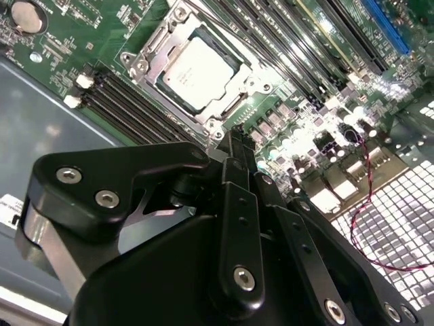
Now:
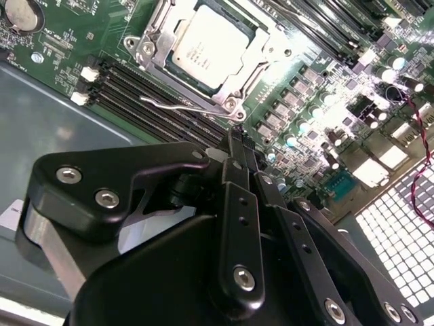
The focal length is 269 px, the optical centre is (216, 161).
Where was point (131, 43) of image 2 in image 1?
[127, 58]
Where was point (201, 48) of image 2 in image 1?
[190, 73]
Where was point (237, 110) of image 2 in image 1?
[216, 130]
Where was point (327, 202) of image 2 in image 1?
hidden
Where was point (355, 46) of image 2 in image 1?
[323, 91]
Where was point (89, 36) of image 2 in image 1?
[89, 46]
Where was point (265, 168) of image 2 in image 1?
hidden
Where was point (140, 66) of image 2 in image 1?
[133, 80]
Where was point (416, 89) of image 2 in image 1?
[370, 135]
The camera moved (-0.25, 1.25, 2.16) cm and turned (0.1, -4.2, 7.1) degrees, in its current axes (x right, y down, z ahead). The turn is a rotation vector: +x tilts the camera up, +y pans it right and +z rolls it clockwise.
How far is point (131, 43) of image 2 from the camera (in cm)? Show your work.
In image 1: (127, 58)
Lens distortion: small
Without the rotation = (127, 58) rotated by (-0.1, 4.2, -7.1) degrees = (137, 71)
Disparity in y = 71 - 43 = 28 px
Pixels from centre = 71 - 161 = -90 px
Depth = (focal length × move down - pixels from centre × move ahead) / disparity = (269 × 1.25 - (-90) × 2.16) / 28 = (336.25 - (-194.4)) / 28 = 530.65 / 28 = 19.0 cm
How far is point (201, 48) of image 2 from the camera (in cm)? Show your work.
In image 1: (190, 73)
Lens distortion: small
Without the rotation = (190, 73) rotated by (-0.1, 4.2, -7.1) degrees = (199, 77)
Disparity in y = 77 - 48 = 29 px
Pixels from centre = 77 - 161 = -84 px
Depth = (focal length × move down - pixels from centre × move ahead) / disparity = (269 × 1.25 - (-84) × 2.16) / 29 = (336.25 - (-181.44)) / 29 = 517.69 / 29 = 17.9 cm
